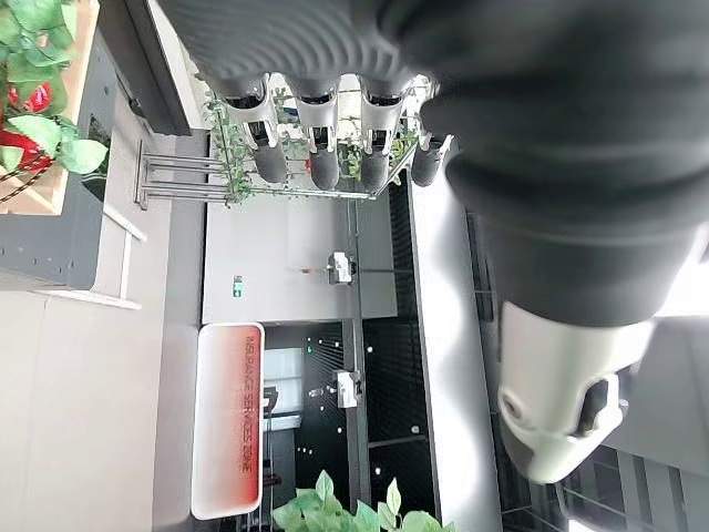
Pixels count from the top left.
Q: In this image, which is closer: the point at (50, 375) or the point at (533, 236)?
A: point at (533, 236)
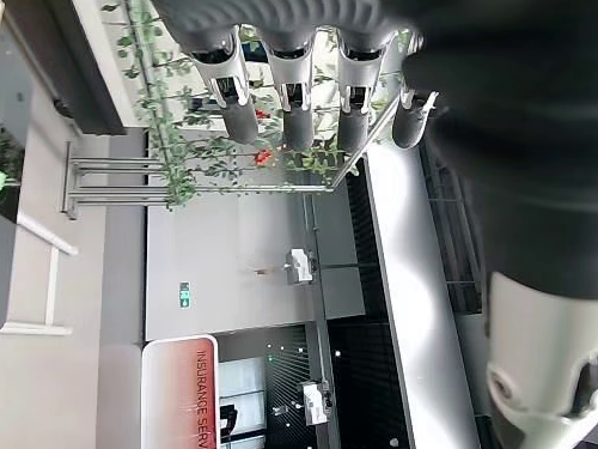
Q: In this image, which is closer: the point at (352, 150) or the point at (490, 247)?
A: point at (490, 247)
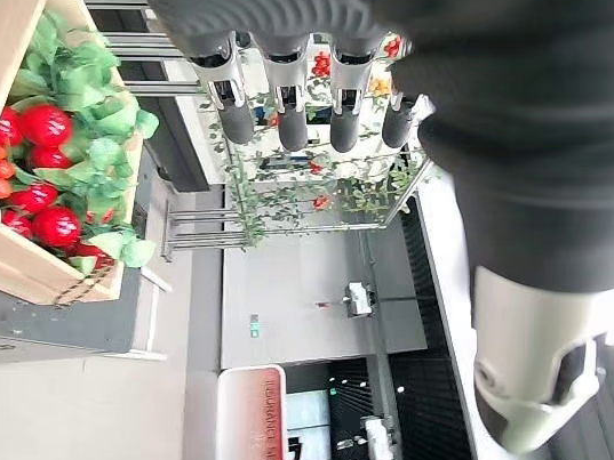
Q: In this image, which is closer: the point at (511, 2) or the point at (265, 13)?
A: point at (511, 2)
